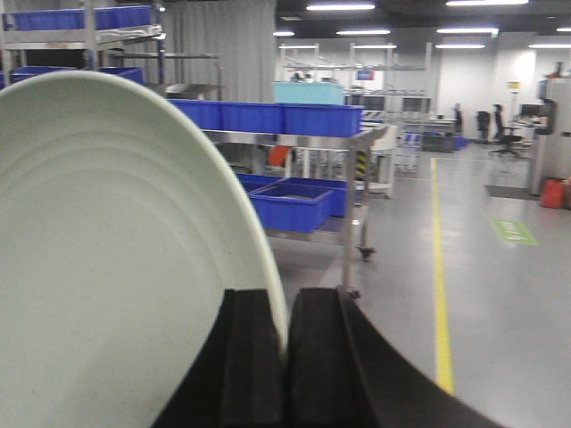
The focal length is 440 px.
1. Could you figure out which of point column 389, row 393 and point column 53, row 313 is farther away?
point column 53, row 313
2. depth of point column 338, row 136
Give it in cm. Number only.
216.7
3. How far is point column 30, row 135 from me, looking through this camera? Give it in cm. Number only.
18.5
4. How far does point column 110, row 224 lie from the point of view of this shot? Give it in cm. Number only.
17.7
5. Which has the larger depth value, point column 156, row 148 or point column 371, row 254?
point column 371, row 254
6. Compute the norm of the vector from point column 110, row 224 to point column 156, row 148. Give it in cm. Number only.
3.9
